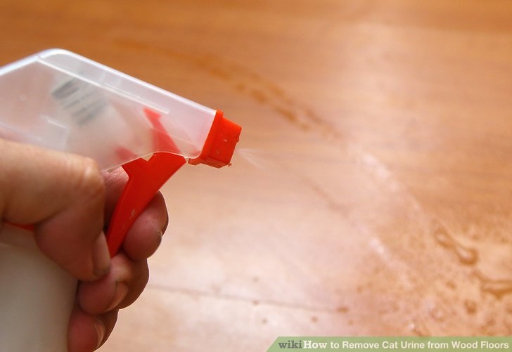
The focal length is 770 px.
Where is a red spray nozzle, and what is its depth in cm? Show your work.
Position in the image: (164, 169)
Edge pixels: (107, 232), (226, 119)
Size in the image = sqrt((226 - 107)^2 + (232 - 119)^2) = 164 px
Physical size ≈ 6.7 cm
Depth = focal length * physical size / size in the image = 770 * 6.7 / 164 = 31.5 cm
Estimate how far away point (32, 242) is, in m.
0.292
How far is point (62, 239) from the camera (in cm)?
28.1
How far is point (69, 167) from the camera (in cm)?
27.3
